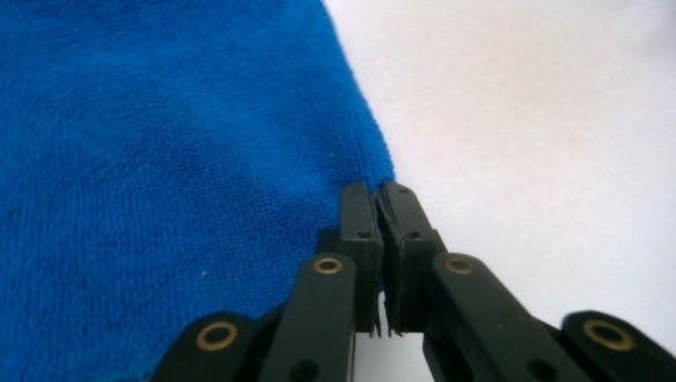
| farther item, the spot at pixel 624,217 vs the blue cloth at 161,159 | spot at pixel 624,217 |
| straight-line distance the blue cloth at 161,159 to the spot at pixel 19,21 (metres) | 0.102 |
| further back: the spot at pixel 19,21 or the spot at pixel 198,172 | spot at pixel 19,21 |
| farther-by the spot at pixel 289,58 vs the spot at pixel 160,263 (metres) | 0.067 |
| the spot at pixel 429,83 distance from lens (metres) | 0.181 |
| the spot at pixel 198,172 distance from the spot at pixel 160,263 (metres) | 0.036 |
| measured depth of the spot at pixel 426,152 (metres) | 0.161 |
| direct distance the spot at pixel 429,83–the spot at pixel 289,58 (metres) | 0.073 |
